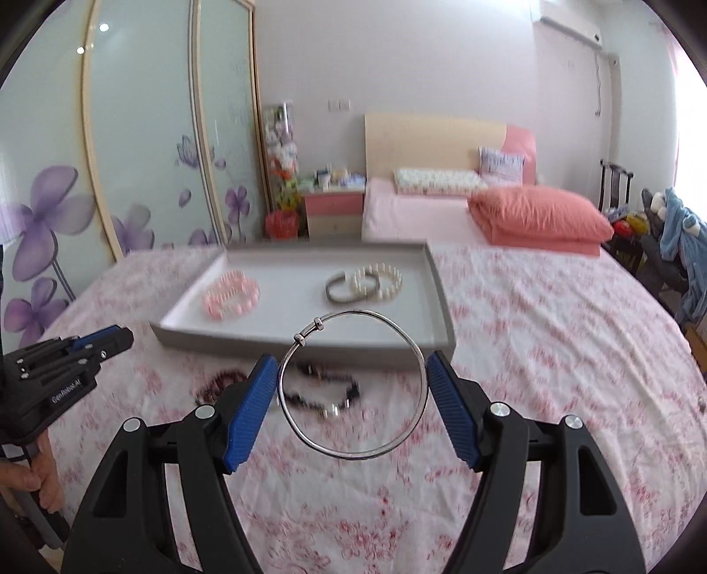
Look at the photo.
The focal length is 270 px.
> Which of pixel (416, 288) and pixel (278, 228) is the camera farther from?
pixel (278, 228)
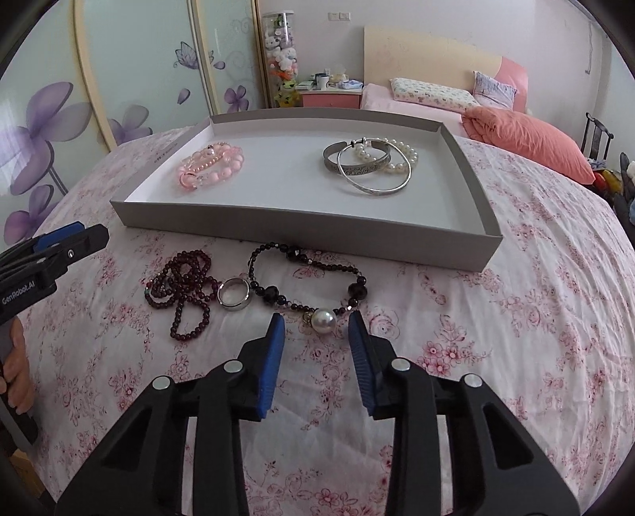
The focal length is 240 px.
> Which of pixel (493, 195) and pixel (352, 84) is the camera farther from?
pixel (352, 84)
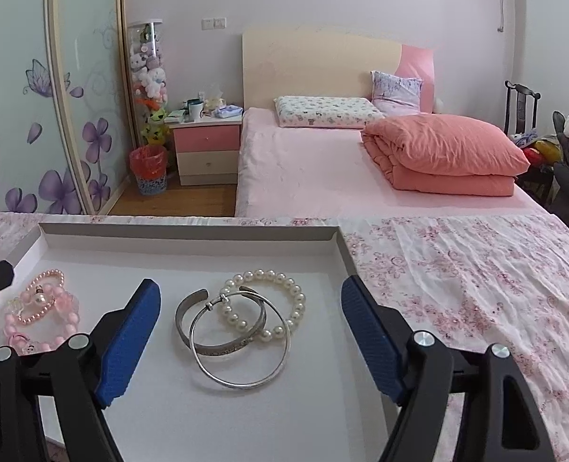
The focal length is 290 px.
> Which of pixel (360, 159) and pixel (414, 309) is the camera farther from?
pixel (360, 159)
